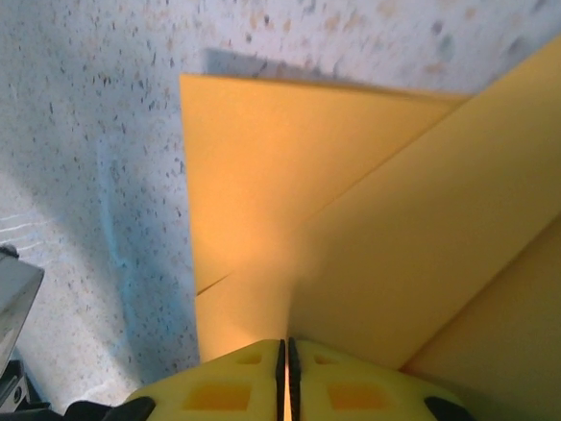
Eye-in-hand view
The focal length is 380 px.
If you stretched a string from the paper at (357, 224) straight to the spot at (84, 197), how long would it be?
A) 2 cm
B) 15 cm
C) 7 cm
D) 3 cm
B)
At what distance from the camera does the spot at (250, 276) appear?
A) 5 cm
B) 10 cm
B)
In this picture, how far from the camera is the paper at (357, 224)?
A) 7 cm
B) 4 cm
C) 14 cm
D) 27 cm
A)
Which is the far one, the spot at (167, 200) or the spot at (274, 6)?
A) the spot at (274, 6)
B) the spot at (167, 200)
B)
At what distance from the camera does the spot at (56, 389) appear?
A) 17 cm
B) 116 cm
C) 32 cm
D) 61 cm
C)
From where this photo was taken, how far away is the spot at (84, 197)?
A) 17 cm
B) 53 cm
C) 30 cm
A)
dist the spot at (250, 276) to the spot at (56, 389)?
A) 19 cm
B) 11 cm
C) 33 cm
C)
